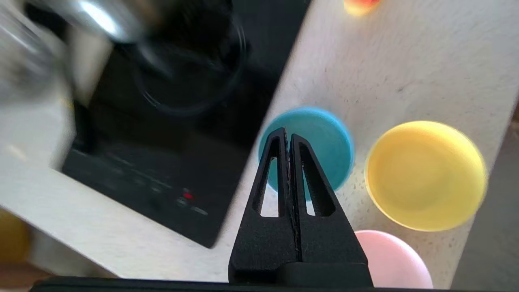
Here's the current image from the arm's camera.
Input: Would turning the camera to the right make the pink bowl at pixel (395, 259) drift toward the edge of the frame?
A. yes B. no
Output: B.
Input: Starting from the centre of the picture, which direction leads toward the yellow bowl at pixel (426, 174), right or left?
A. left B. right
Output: B.
